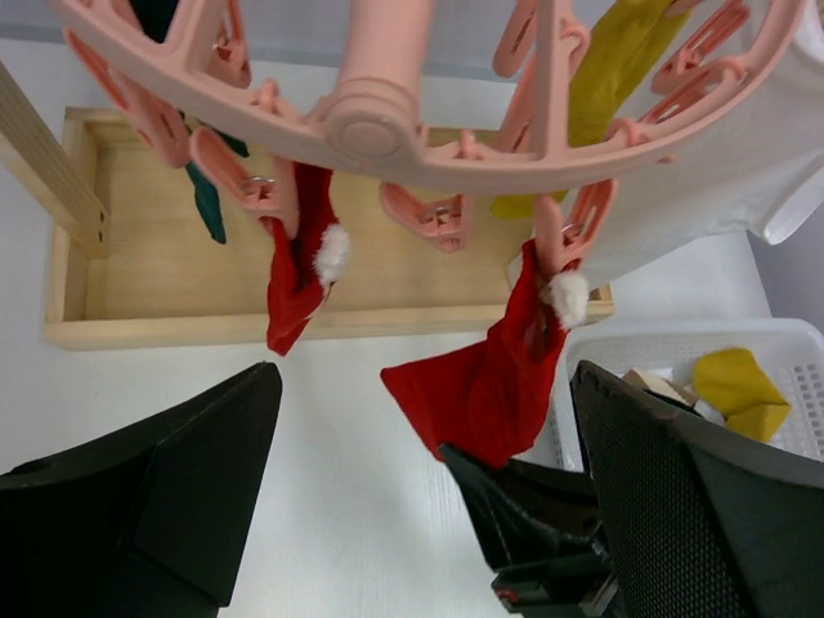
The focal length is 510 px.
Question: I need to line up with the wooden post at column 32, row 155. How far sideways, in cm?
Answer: Probably 28cm left.

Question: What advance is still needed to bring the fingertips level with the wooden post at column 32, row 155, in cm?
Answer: Around 23cm to go.

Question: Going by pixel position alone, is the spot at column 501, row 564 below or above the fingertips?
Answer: In the image, the spot at column 501, row 564 is below the fingertips.

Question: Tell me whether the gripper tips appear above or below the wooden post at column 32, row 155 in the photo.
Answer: The gripper tips appear below the wooden post at column 32, row 155 in the photo.

